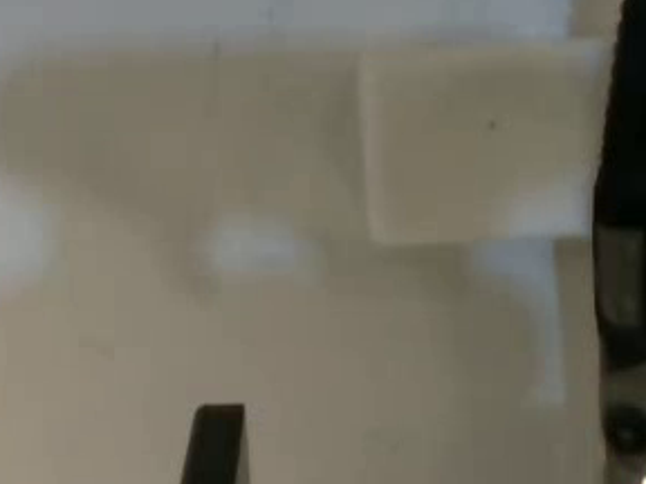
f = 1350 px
The point at [149, 265] has a depth from the camera of 24 cm.
From the viewpoint of this photo, the point at [555, 238] is 23 cm away.
Measured from the camera, the point at [108, 270] is 24 cm away.
In this image, the depth of the point at [436, 379] is roughly 24 cm.
Along the camera's viewing axis, the point at [521, 207] is 22 cm out.
Looking through the camera, the point at [250, 189] is about 24 cm away.
From the lens, the point at [622, 447] is about 23 cm away.
The direct distance between the point at [622, 447] and the point at [555, 238] works out to 4 cm.
